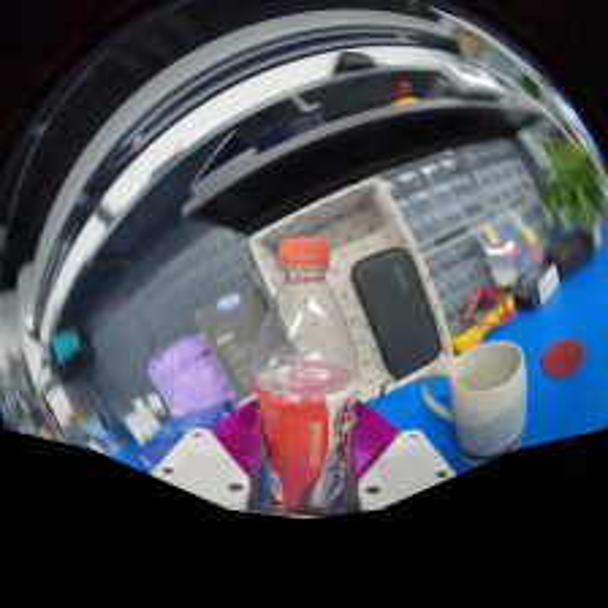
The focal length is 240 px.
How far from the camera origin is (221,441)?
0.09 m

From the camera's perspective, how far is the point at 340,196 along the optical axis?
1.167 ft

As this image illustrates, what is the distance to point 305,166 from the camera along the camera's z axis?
1.316ft

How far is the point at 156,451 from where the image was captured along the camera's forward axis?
0.27 m

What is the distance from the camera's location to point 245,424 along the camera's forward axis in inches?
4.12

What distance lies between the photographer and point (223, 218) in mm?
465

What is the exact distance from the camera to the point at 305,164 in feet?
1.28

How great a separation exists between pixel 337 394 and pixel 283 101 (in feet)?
1.98

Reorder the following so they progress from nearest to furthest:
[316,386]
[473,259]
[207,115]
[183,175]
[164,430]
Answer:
[316,386], [164,430], [473,259], [183,175], [207,115]

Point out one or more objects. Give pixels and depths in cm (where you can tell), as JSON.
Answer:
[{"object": "red lid", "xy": [563, 356]}, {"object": "bottle", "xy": [308, 381], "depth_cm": 9.7}, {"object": "pale mug", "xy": [484, 397], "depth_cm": 12.4}, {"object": "blue table", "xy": [557, 408]}]

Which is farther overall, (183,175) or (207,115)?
(207,115)

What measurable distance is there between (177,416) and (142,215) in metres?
0.59

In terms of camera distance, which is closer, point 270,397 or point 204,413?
point 270,397

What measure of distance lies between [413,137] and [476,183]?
0.604 feet

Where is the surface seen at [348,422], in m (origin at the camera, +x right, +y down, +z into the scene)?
(0.022, 0.060, 0.108)

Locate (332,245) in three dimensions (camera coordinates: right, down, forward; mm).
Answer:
(51, -108, 439)

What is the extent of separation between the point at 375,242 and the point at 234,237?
42.8cm

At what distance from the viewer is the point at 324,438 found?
0.10m
